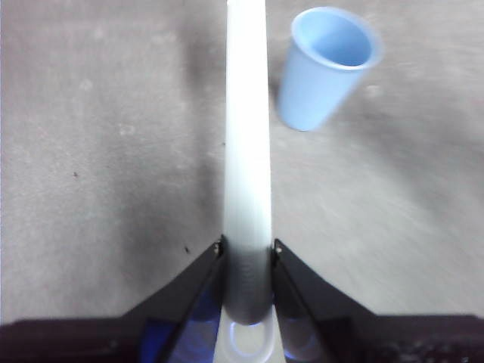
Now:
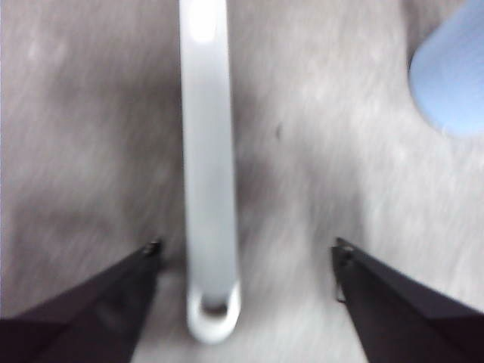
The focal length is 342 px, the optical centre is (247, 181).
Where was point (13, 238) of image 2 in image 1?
[126, 199]
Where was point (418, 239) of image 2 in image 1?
[298, 176]
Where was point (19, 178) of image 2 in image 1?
[123, 179]
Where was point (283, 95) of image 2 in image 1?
[222, 131]
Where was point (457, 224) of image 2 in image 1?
[317, 167]
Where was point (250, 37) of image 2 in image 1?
[203, 112]
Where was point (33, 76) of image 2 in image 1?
[120, 143]
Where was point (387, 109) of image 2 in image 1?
[271, 128]
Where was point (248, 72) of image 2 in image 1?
[205, 125]
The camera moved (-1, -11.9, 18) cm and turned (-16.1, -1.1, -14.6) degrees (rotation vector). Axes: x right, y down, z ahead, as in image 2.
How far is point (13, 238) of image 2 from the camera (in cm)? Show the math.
Same point in image 1: (126, 199)
Lens distortion: small
With the camera's turn undone = (126, 199) rotated by (16.1, 1.1, 14.6) degrees = (141, 71)
Parallax in y = 71 − 238 = -167 px
Pixels from centre = 71 − 181 = -110 px
Depth = (focal length × move down − pixels from centre × move ahead) ÷ parallax = (342 × (-11.9) − (-110) × 18) ÷ (-167) = (-4069.8 − (-1980)) ÷ (-167) = -2089.8 ÷ (-167) = 12.5 cm
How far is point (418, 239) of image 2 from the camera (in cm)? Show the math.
Same point in image 1: (298, 176)
Lens distortion: small
With the camera's turn undone = (298, 176) rotated by (16.1, 1.1, 14.6) degrees = (319, 93)
Parallax in y = 93 − 239 = -146 px
Pixels from centre = 93 − 181 = -88 px
Depth = (focal length × move down − pixels from centre × move ahead) ÷ parallax = (342 × (-11.9) − (-88) × 18) ÷ (-146) = (-4069.8 − (-1584)) ÷ (-146) = -2485.8 ÷ (-146) = 17.0 cm
